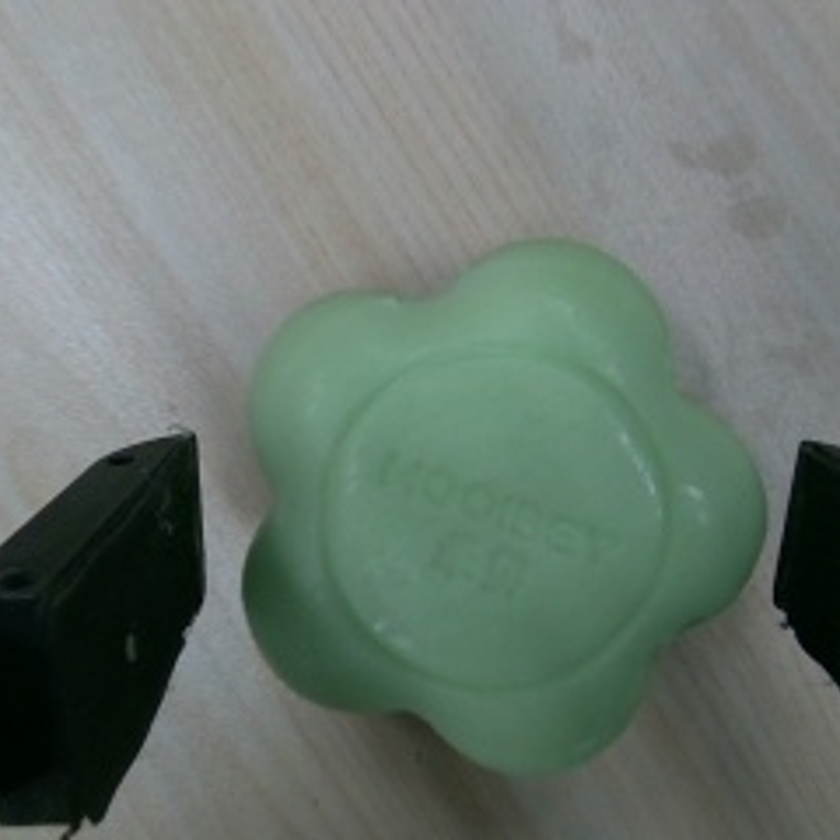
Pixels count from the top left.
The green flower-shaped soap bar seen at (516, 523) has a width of 6.0 centimeters.
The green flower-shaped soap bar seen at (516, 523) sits 8.4 centimeters from the camera.
